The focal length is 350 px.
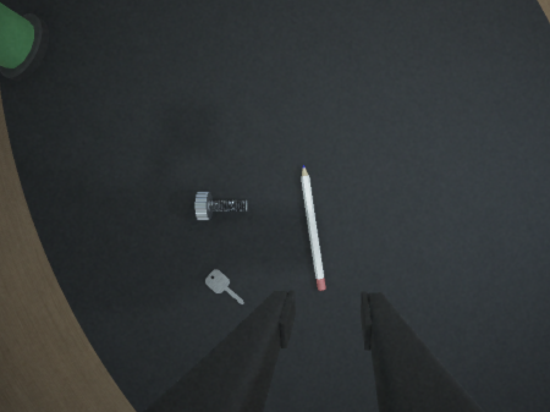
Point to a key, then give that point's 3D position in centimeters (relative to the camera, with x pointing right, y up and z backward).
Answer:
(221, 284), at (-5.8, -8.3, -36.5)

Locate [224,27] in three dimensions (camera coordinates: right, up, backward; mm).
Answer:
(-62, 194, -350)

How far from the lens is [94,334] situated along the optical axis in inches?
15.12

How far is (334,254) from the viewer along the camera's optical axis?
14.14 inches

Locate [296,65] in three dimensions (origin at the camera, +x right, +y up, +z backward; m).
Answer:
(0.020, 0.148, -0.348)

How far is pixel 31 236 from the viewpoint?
108.6cm

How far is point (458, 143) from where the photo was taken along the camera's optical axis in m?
0.343

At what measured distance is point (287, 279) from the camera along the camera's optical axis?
36.4 centimetres

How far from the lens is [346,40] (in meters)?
0.343

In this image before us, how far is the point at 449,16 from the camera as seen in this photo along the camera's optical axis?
0.332m

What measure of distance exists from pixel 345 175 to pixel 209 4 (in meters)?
0.249

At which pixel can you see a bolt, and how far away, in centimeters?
(210,206), 34.4 centimeters

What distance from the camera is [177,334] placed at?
376mm

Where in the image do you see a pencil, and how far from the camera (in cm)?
(312,230), 35.1 cm
